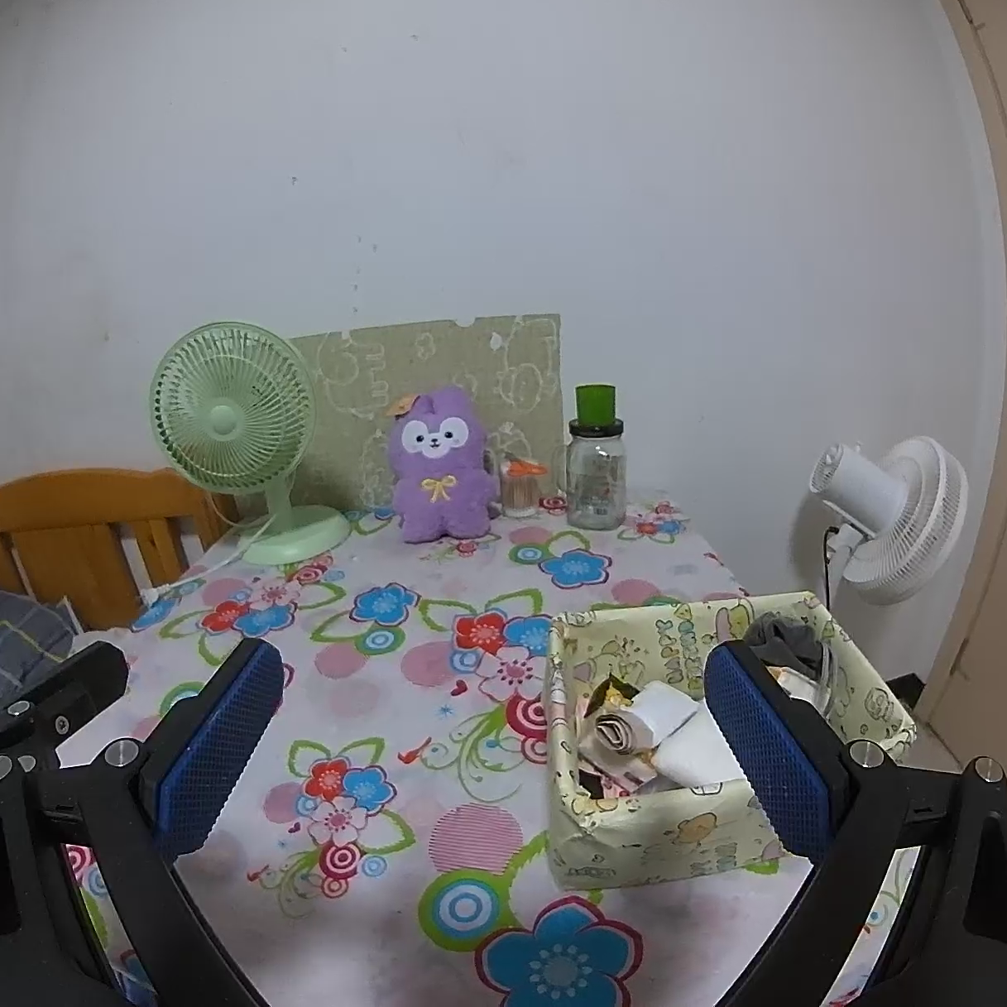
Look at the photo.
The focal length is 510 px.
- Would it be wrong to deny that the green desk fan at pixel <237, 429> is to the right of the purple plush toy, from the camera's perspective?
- no
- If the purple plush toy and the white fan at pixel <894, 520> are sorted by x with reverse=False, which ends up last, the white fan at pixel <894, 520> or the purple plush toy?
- the white fan
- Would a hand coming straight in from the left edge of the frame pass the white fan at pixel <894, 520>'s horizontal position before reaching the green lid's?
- no
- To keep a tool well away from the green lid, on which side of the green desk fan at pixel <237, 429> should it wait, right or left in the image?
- left
